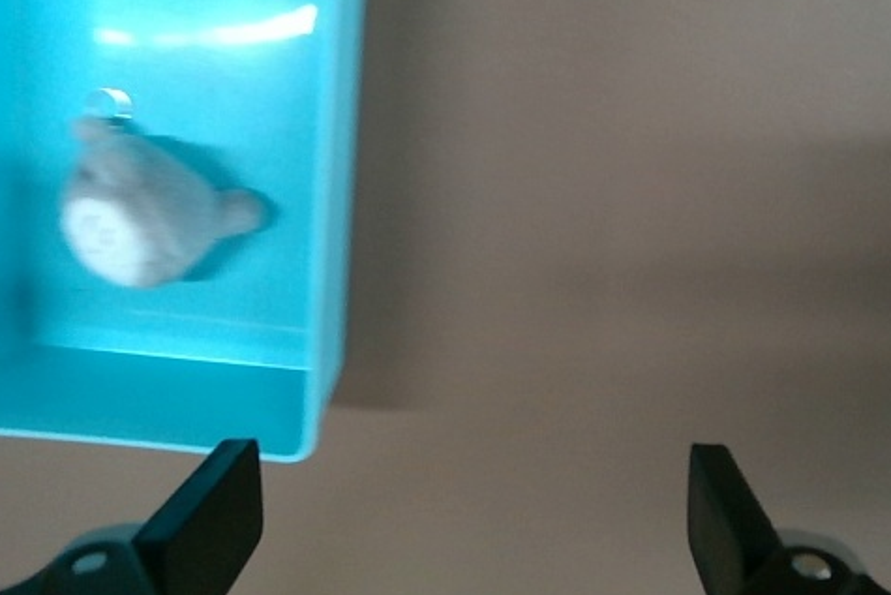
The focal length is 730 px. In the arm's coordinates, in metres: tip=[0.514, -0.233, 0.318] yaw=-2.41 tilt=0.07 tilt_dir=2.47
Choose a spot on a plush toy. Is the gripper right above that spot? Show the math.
Plush toy: pixel (141, 218)
Where the gripper would land: (498, 226)
Offset right in the image: about -0.200 m
Offset up in the image: about 0.023 m
Image right, in the arm's axes = (cos(yaw), sin(yaw)) = (cos(-2.41), sin(-2.41)) = (-0.744, -0.668)
Image up, in the arm's axes = (-sin(yaw), cos(yaw)) = (0.668, -0.744)
Move = offset right * image right + offset up * image up = -0.200 * (-0.744, -0.668) + 0.023 * (0.668, -0.744) = (0.164, 0.116) m
Target = tip + move = (0.514, -0.233) + (0.164, 0.116) = (0.678, -0.117) m
Distance to move = sqrt(0.164^2 + 0.116^2) = 0.201 m
Lined up (within 0.02 m)? 0.201 >= 0.02, so no
